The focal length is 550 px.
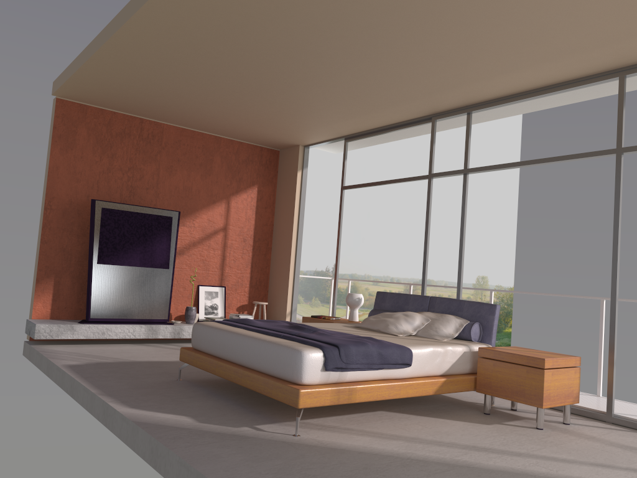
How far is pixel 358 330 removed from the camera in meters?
5.56

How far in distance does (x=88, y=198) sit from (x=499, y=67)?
17.7 ft

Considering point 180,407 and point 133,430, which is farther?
point 180,407

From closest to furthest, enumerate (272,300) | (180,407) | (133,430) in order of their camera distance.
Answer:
1. (133,430)
2. (180,407)
3. (272,300)

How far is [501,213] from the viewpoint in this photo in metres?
25.5

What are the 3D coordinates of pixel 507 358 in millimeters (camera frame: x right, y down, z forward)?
(1571, 996, 4590)

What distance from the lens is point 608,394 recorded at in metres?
4.80

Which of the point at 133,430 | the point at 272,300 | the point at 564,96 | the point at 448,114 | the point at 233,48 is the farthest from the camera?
the point at 272,300

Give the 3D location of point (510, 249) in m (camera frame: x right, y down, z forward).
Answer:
(8.82, 0.50, 25.35)

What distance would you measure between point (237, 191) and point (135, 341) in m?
2.76

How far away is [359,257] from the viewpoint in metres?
25.6

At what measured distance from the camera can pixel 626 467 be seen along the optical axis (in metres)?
3.55

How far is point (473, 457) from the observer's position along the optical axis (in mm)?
3520

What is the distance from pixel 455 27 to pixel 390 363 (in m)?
2.73

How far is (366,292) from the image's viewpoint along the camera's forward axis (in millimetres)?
25444

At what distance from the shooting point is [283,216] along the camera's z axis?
8.99 m

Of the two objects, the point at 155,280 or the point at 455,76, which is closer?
the point at 455,76

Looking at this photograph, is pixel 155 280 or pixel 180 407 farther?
pixel 155 280

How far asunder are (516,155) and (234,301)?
20.5m

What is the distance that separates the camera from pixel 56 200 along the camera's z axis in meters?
7.18

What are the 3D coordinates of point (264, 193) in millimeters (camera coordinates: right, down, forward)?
(-897, -743, 9090)

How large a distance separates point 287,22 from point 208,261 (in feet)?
15.3

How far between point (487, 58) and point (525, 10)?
899 mm
